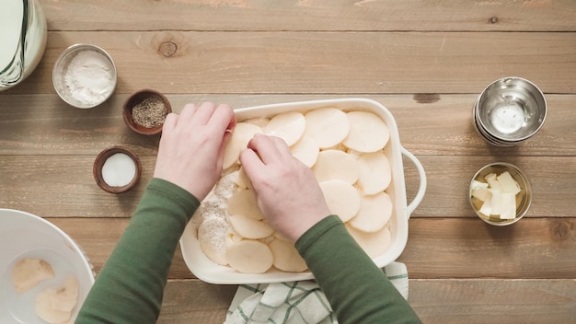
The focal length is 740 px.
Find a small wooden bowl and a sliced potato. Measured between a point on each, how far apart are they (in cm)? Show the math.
Small wooden bowl: at (138, 100), depth ≈ 106.3 cm
Sliced potato: at (249, 257), depth ≈ 99.5 cm
Difference in the image plane ≈ 26.9 cm
Depth difference = 106.3 − 99.5 = 6.8 cm
Straight-line distance = √(difference in the image plane² + depth difference²) = √(26.9² + 6.8²) = 27.7 cm
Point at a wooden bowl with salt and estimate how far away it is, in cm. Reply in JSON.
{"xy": [117, 169], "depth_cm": 106.8}
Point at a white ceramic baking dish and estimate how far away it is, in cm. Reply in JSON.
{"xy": [394, 192], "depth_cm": 100.7}
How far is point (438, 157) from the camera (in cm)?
109.5
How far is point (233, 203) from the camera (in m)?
0.99
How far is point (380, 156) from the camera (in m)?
1.01
